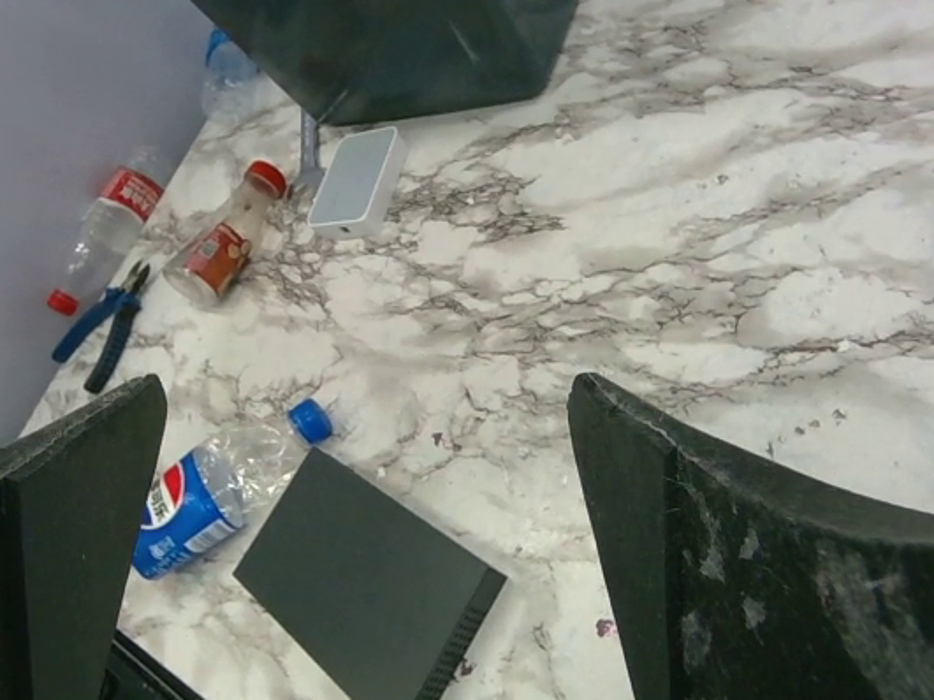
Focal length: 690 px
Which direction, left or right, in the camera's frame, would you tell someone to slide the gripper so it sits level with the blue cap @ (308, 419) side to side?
left
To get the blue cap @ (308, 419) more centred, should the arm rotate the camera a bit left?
yes
